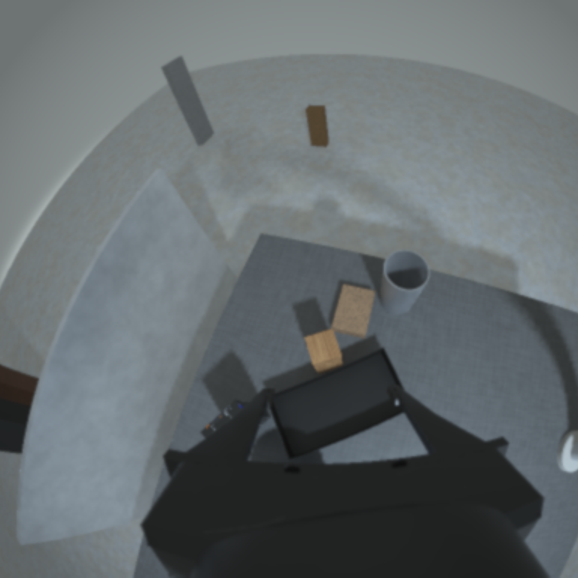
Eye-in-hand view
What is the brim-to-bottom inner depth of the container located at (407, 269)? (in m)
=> 0.112
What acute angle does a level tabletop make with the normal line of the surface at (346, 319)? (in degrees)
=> 90
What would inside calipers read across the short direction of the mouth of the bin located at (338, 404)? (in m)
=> 0.114
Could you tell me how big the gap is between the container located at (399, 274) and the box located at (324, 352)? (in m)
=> 0.114
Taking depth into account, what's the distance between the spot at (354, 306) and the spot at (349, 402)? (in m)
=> 0.178
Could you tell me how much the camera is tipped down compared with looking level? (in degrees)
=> 61
